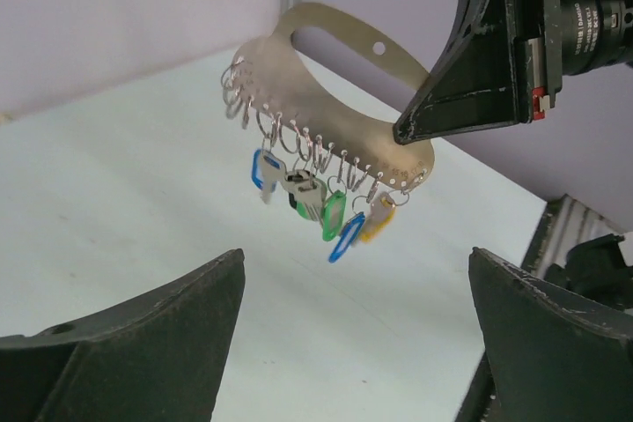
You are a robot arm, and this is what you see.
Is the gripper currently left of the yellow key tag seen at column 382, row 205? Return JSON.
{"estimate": true}
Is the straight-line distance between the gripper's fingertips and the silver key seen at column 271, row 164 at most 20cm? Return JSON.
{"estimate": true}
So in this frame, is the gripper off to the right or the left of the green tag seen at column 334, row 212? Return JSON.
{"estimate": "right"}
